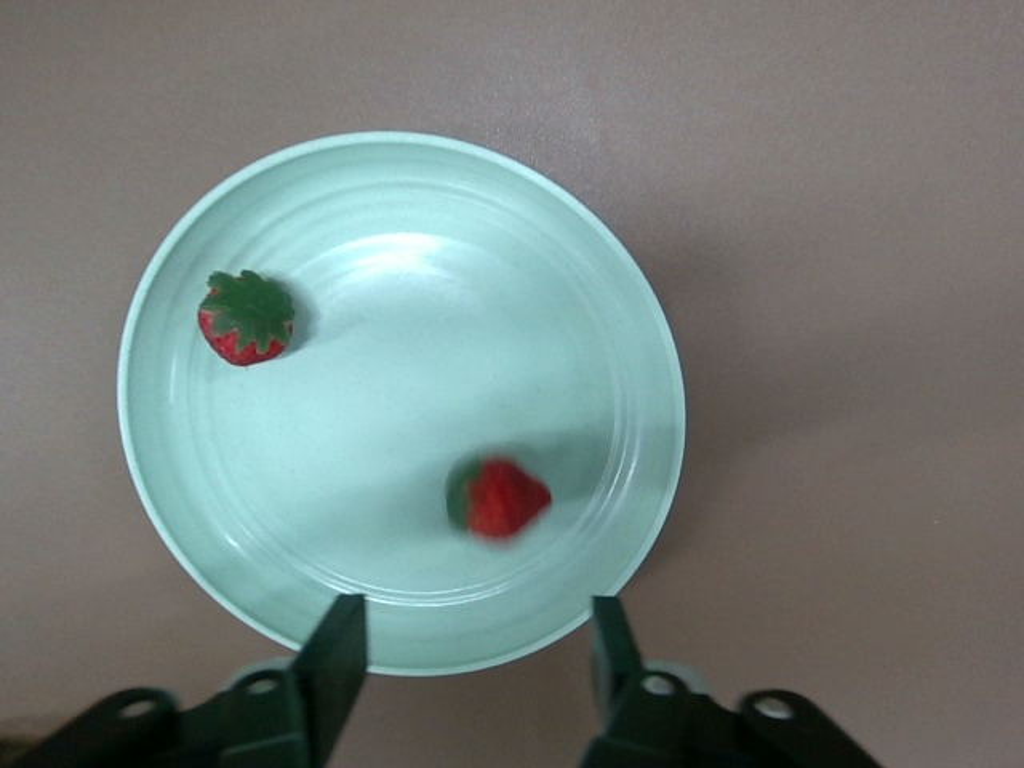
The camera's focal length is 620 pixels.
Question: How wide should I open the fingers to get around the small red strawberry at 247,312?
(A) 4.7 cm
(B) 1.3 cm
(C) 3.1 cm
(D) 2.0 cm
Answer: C

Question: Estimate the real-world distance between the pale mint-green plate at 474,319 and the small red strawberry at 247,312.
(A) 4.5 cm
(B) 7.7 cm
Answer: B

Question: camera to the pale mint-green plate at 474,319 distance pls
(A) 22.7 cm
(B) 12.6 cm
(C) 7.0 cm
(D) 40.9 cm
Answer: A

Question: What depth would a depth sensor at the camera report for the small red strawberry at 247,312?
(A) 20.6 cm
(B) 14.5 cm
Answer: A

